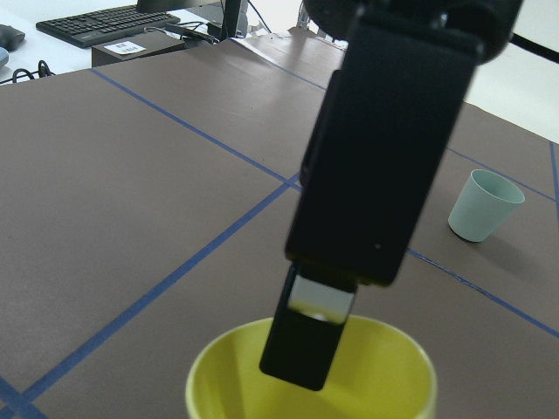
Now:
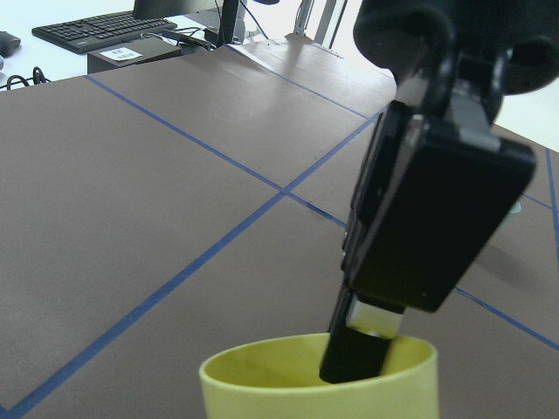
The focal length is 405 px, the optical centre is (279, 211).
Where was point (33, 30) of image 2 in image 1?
[37, 24]
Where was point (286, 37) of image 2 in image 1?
[289, 30]
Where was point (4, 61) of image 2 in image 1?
[9, 55]
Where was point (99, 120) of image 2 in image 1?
[104, 112]
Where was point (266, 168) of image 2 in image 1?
[271, 160]
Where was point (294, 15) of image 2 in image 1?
[297, 9]
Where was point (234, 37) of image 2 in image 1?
[237, 32]
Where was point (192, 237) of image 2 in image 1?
[198, 227]
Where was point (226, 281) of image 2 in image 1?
[232, 270]
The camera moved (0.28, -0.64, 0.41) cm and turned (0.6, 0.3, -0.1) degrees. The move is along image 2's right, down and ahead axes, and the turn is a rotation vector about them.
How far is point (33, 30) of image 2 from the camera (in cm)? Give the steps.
Match in image 1: (37, 24)
Lens distortion: small
With the camera's turn undone = (37, 24) rotated by (-0.6, -0.3, 0.1) degrees = (36, 28)
Parallax in x = 36 - 33 = 3 px, too small to triangulate
Depth by eye: about 94.3 cm
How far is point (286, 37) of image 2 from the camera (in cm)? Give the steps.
Match in image 1: (289, 30)
Lens distortion: small
With the camera's turn undone = (289, 30) rotated by (-0.6, -0.3, 0.1) degrees = (287, 35)
Parallax in y = 35 - 37 = -2 px, too small to triangulate
Depth by eye: about 120.1 cm
